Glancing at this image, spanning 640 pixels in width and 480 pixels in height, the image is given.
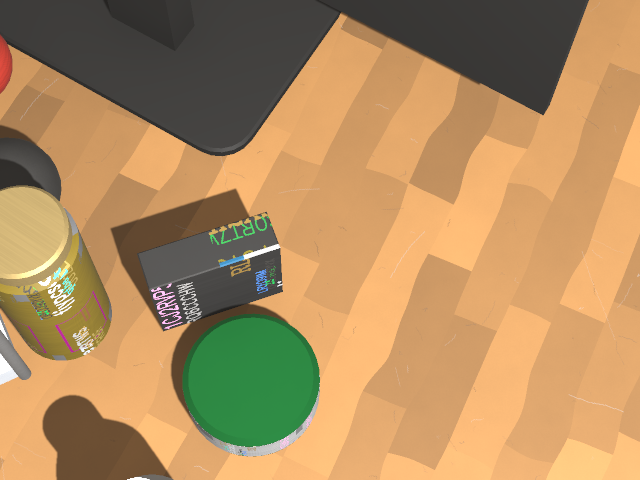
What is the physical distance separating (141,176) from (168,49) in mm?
98

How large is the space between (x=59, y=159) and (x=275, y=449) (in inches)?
10.12

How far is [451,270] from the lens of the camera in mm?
802

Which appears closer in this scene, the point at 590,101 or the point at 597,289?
the point at 597,289

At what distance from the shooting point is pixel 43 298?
0.668 metres

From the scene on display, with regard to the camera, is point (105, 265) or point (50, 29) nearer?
point (105, 265)

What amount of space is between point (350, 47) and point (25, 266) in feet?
1.076

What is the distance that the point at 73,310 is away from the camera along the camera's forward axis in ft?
2.310

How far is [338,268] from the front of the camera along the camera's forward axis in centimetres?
80.2

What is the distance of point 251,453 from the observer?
74.0 cm

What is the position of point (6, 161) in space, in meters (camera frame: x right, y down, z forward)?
(-0.198, -0.050, 0.757)

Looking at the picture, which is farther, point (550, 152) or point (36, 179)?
point (550, 152)

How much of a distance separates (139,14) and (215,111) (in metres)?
0.086

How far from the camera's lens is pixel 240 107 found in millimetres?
838

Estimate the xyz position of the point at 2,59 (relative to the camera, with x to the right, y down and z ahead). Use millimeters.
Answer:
(-217, -123, 817)

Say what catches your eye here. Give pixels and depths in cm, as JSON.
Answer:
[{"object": "box", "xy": [213, 271], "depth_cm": 72.1}, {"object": "jar", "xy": [49, 277], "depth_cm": 65.7}]

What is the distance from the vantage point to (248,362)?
29.12 inches

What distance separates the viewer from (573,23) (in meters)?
0.624
